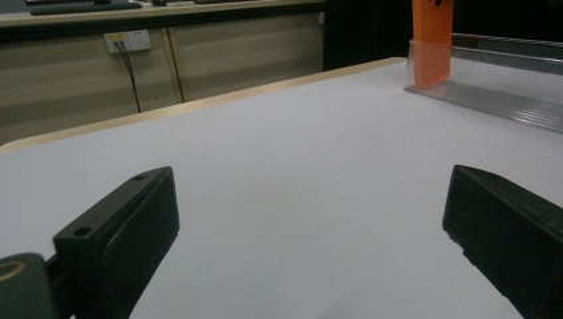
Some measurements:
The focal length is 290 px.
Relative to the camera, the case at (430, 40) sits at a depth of 16.6 inches.
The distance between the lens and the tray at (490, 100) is 14.3 inches.
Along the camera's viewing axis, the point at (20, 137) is 45.4 inches out.
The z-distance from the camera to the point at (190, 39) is 54.5 inches.
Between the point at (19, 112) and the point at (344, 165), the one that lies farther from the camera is the point at (19, 112).
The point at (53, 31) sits 41.8 inches from the camera.
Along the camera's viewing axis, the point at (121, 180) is 10.5 inches out.
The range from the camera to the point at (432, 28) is 16.5 inches.
